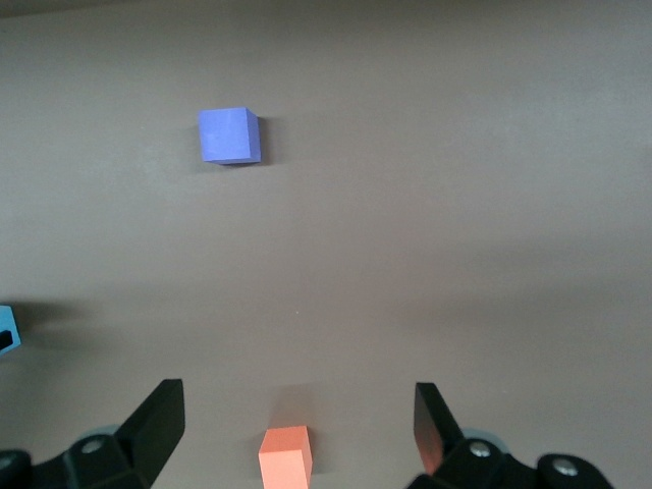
Query: Tell me whether the purple block located at x=229, y=136 or the orange block located at x=286, y=459 is closer to the end effector's fingertips.
Result: The purple block
